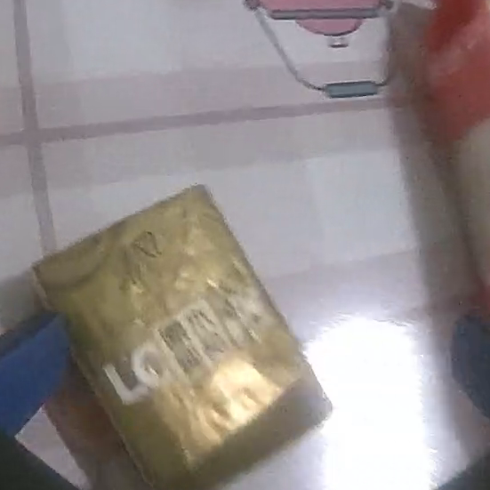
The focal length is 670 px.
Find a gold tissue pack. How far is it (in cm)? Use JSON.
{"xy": [180, 342], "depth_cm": 16.2}
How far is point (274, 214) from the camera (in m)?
0.222
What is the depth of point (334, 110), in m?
0.245
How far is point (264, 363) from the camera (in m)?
0.167
